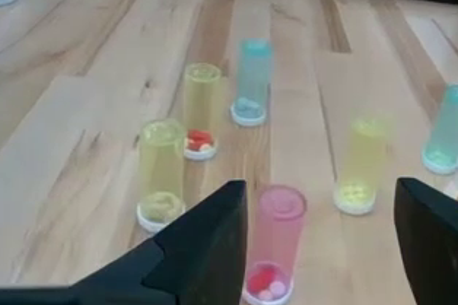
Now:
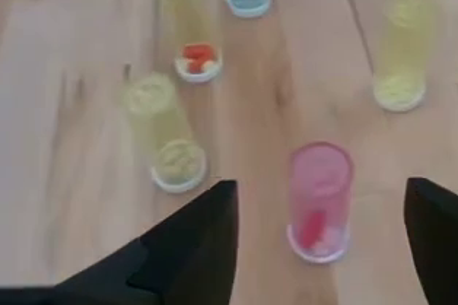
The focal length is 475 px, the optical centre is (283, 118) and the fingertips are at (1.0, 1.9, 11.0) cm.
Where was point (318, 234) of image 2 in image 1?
[266, 284]
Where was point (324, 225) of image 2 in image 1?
[272, 278]
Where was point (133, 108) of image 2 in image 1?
[148, 136]
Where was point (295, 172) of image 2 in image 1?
[261, 200]
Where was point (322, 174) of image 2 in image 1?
[282, 203]
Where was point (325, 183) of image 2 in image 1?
[284, 210]
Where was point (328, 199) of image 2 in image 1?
[285, 221]
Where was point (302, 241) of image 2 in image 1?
[252, 286]
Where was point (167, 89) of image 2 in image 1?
[177, 132]
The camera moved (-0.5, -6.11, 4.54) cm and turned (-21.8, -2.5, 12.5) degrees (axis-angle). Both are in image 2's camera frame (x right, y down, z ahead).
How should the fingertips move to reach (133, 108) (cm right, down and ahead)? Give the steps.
Match in image 1: (148, 136)
Lens distortion: small
Without the rotation = (148, 136) rotated by (21.8, 2.5, -12.5) degrees = (151, -20)
Disparity in y = -20 − 108 = -128 px
Pixels from centre = -20 − 118 = -138 px
Depth = (focal length × move down − pixels from centre × move ahead) ÷ disparity = (475 × (-6.11) − (-138) × 4.54) ÷ (-128) = (-2902.25 − (-626.52)) ÷ (-128) = -2275.73 ÷ (-128) = 17.8 cm
Right of the camera = (x − centre x) × depth ÷ focal length = (133 − 283) × 17.8 ÷ 475 = -5.6 cm
Down from the camera = (y − centre y) × depth ÷ focal length = (108 − 118) × 17.8 ÷ 475 = -0.4 cm
From the fingertips = (right, down, depth) − fingertips = (-5.6, -0.4, 17.8) − (1.0, 1.9, 11.0) = (-6.6, -2.3, 6.8) cm
Between the fingers? no
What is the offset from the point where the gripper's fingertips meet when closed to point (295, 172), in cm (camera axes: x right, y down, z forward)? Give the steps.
Match in image 1: (261, 200)
Lens distortion: small
Without the rotation = (261, 200) rotated by (21.8, 2.5, -12.5) degrees = (280, 19)
Disparity in y = 19 − 172 = -153 px
Pixels from centre = 19 − 118 = -99 px
Depth = (focal length × move down − pixels from centre × move ahead) ÷ disparity = (475 × (-6.11) − (-99) × 4.54) ÷ (-153) = (-2902.25 − (-449.46)) ÷ (-153) = -2452.79 ÷ (-153) = 16.0 cm
Right of the camera = (x − centre x) × depth ÷ focal length = (295 − 283) × 16.0 ÷ 475 = 0.4 cm
Down from the camera = (y − centre y) × depth ÷ focal length = (172 − 118) × 16.0 ÷ 475 = 1.8 cm
From the fingertips = (right, down, depth) − fingertips = (0.4, 1.8, 16.0) − (1.0, 1.9, 11.0) = (-0.6, -0.1, 5.0) cm
Between the fingers? no
